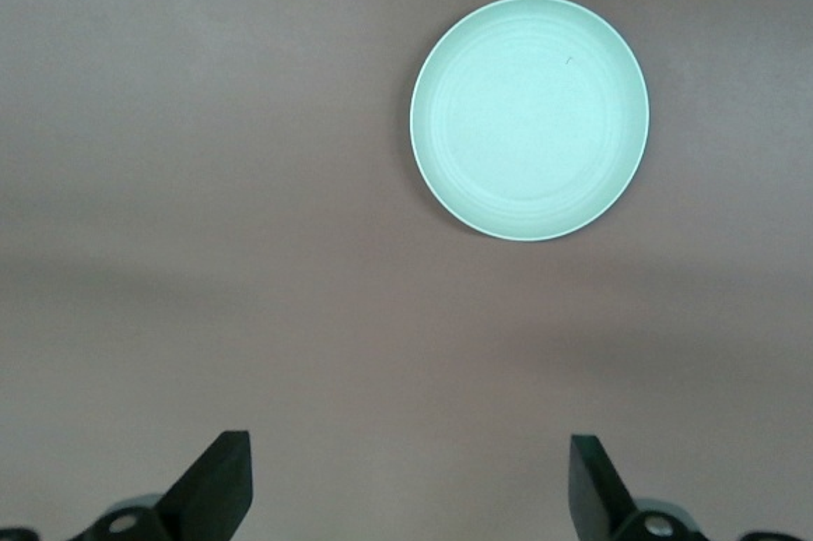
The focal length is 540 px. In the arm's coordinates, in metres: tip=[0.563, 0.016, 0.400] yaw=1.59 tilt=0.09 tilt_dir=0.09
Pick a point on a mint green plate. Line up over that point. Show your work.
Mint green plate: pixel (529, 118)
Spot straight below the gripper: (434, 229)
Gap right in the picture ≈ 0.094 m
Gap up in the picture ≈ 0.110 m
Picture right, in the arm's axes = (cos(yaw), sin(yaw)) = (cos(1.59), sin(1.59)) = (-0.019, 1.000)
Picture up, in the arm's axes = (-sin(yaw), cos(yaw)) = (-1.000, -0.019)
Move = gap right · picture right + gap up · picture up = 0.094 · (-0.019, 1.000) + 0.110 · (-1.000, -0.019) = (-0.112, 0.092) m
Goal = tip + move = (0.563, 0.016) + (-0.112, 0.092) = (0.451, 0.108) m
Distance to move = √((-0.112)² + 0.092²) = 0.145 m
Lined up to begin with (within 0.02 m)? 0.145 ≥ 0.02, so no
